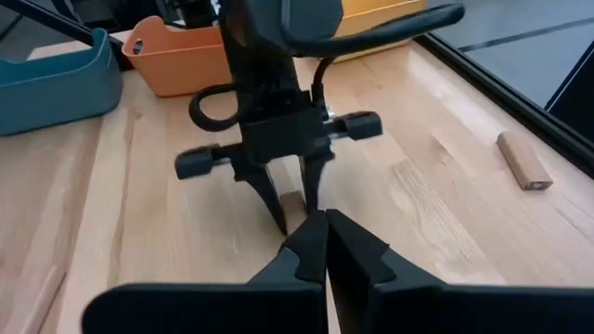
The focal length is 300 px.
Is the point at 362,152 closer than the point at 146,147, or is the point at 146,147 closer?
the point at 362,152

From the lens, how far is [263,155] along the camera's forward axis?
210mm

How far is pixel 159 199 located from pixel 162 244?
0.196 ft

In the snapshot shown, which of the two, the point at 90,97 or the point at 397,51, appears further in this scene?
the point at 397,51

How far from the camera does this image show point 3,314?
26.5cm

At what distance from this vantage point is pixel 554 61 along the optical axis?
6.294 feet

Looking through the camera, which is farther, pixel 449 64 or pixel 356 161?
pixel 449 64

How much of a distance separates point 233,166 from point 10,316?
22.4cm

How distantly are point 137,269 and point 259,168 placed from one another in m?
0.154

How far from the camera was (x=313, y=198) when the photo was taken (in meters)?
0.287

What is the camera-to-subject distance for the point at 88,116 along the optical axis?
0.448 meters

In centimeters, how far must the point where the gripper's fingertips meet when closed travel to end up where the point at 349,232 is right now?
2.6

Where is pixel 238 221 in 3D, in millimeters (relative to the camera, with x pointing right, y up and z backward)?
(-63, -55, -312)

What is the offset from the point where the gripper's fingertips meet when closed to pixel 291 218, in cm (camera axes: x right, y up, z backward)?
(-1.7, -3.1, -18.7)

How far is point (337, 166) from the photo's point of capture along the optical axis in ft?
1.153

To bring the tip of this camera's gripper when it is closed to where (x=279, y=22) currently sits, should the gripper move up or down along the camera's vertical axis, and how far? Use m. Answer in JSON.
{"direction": "up", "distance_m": 0.103}

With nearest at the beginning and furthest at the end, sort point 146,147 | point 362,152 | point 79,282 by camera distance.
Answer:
point 79,282 → point 362,152 → point 146,147

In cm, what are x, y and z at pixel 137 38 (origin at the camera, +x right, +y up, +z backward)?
(-25.4, 20.5, -47.0)

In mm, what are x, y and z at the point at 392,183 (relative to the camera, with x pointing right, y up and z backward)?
(103, -16, -330)

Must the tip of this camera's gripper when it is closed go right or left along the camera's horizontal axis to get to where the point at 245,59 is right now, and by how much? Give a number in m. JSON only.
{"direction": "left", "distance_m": 0.053}

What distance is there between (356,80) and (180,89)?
0.890ft

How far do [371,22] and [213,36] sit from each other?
0.885 ft

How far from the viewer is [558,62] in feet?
6.281

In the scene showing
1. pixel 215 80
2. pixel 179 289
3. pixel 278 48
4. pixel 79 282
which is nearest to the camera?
pixel 179 289

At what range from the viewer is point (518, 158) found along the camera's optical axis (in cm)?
32.2

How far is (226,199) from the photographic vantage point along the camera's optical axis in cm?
33.2

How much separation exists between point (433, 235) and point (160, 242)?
0.270m
